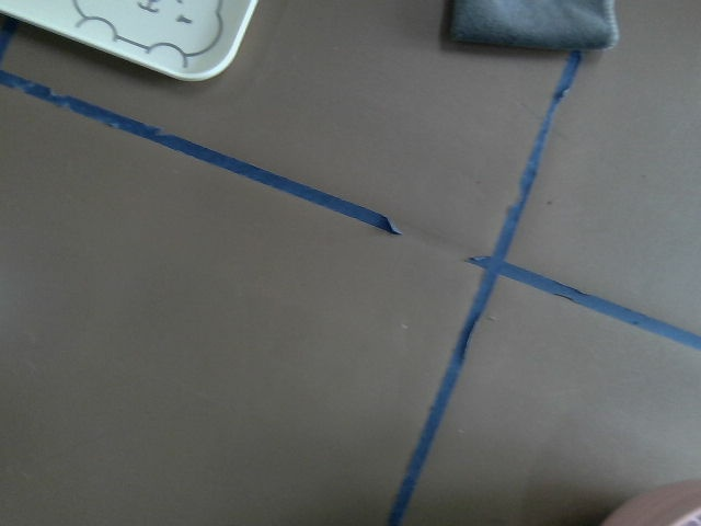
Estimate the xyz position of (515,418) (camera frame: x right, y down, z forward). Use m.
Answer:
(0.118, 0.113, 0.365)

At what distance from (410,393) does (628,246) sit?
0.194m

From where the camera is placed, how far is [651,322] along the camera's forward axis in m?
0.372

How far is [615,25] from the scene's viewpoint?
36.8 cm

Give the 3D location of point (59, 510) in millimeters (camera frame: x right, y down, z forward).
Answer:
(-203, 173, 350)

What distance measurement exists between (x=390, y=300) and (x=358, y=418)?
8.7 cm

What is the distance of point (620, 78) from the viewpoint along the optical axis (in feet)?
1.246

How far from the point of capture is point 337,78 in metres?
0.373

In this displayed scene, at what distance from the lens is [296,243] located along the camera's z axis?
14.39 inches

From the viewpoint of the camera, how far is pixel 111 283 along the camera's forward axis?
0.360m

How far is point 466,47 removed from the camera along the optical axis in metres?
0.377

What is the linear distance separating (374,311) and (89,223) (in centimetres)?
21.3

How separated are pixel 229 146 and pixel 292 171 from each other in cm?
4.9

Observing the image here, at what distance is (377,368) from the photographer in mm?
363

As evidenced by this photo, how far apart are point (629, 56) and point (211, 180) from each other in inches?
12.80

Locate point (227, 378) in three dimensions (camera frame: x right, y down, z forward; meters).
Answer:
(-0.088, 0.083, 0.359)

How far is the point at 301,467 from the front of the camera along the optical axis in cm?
35.8

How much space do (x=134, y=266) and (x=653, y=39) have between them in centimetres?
42.1
